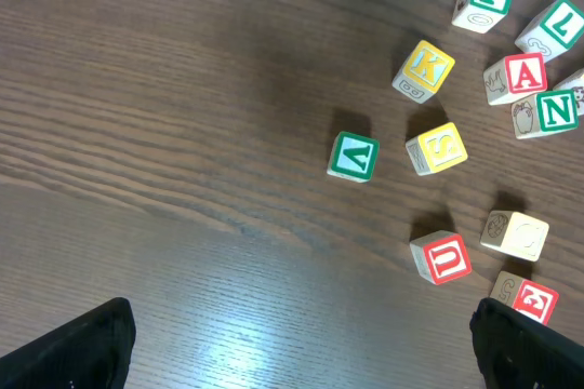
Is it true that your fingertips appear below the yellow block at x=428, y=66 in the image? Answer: yes
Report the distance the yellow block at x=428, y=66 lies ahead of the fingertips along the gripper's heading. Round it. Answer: 8 inches
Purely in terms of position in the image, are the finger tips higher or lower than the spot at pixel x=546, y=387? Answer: higher
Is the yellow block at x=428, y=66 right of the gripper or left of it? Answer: right
